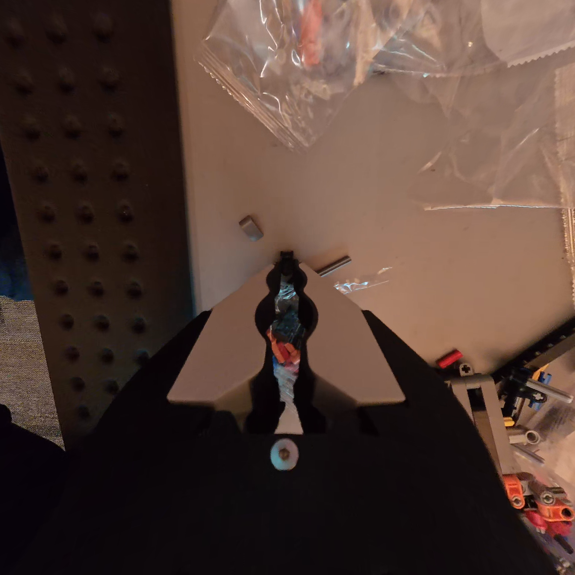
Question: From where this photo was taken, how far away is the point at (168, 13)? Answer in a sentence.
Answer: The distance from the camera to the point at (168, 13) is 5.1 inches.

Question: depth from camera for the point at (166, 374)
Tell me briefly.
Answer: The depth of the point at (166, 374) is 2.7 inches.

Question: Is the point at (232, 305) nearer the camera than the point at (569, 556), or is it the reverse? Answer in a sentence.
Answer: Comparing the point at (232, 305) and the point at (569, 556), the smaller distance from the camera belongs to the point at (232, 305).

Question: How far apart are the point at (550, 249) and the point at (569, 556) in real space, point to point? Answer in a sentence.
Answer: The straight-line distance between the point at (550, 249) and the point at (569, 556) is 7.9 inches.

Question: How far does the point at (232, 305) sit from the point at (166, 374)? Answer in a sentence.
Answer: From the point at (166, 374) to the point at (232, 305) it is 1.4 inches.

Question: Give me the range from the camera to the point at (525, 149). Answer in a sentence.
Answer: The point at (525, 149) has a depth from the camera of 5.2 inches.

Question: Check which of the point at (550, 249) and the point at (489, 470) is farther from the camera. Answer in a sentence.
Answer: Between the point at (550, 249) and the point at (489, 470), the object deeper in the scene is the point at (550, 249).

